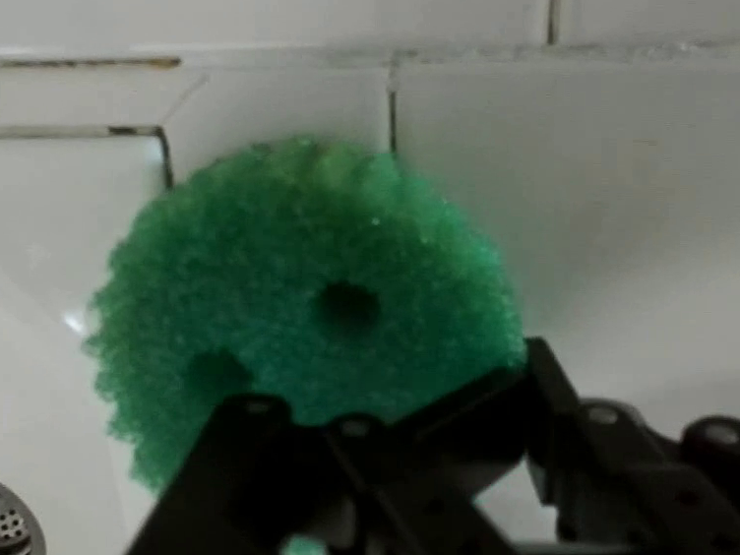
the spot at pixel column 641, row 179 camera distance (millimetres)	174
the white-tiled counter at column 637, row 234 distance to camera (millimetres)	179
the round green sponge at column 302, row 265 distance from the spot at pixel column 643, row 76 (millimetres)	89
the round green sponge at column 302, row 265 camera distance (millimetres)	155
